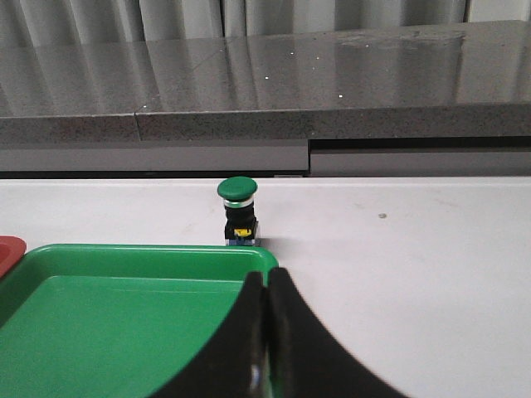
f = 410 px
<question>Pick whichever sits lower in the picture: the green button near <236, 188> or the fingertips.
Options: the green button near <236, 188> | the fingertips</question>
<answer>the fingertips</answer>
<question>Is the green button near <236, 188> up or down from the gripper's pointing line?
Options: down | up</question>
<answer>down</answer>
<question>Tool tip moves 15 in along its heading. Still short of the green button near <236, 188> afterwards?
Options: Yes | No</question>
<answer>No</answer>
